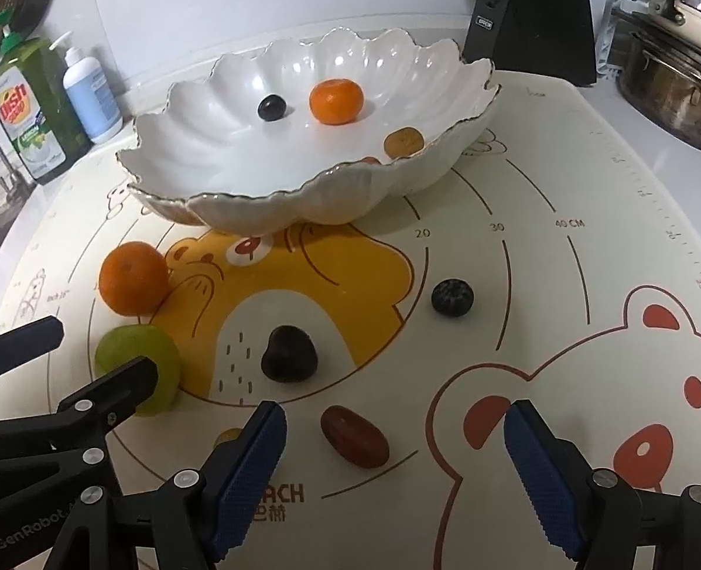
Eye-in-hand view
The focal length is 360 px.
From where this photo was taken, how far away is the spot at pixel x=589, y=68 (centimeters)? The camera is 33.0 centimeters from the spot at pixel x=589, y=68.
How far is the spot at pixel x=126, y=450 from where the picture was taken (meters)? I'd estimate 0.156 meters.
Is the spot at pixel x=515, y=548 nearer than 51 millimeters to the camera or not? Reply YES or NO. NO.
